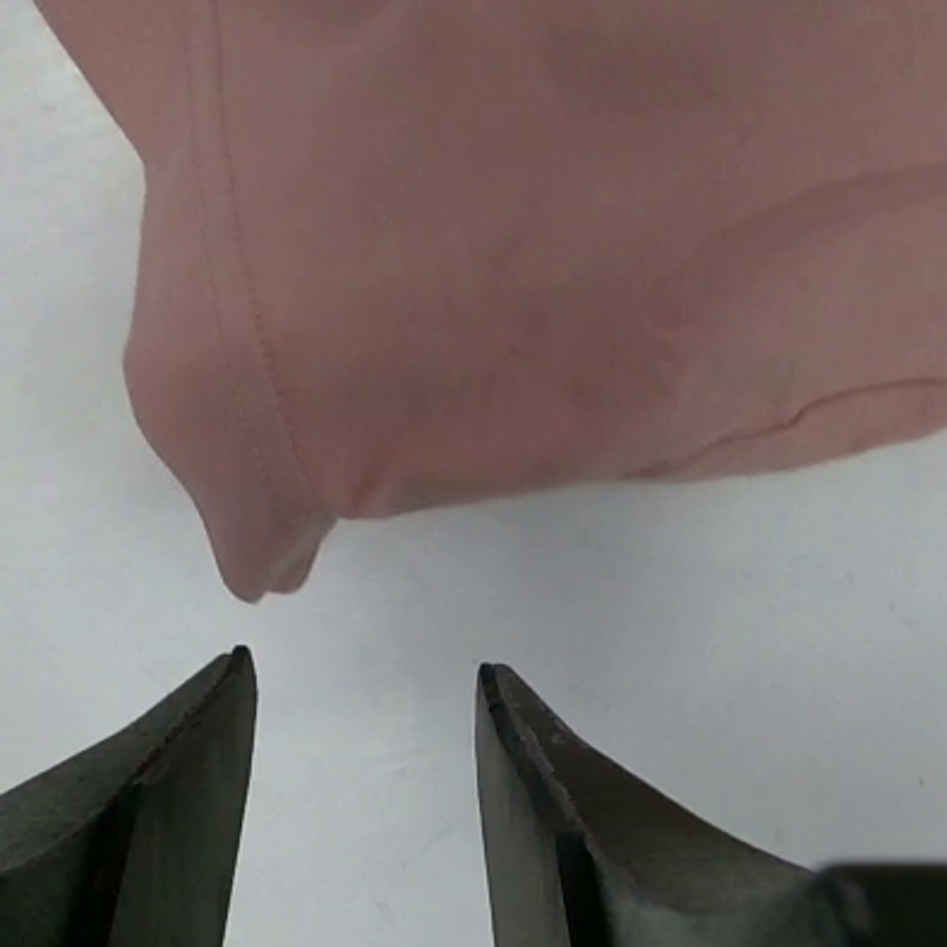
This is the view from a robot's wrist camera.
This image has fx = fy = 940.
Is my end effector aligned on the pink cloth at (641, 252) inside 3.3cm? No.
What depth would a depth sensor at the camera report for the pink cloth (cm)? 17.5cm.
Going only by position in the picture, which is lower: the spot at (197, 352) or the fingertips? The fingertips.
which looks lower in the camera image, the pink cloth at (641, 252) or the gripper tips The gripper tips.
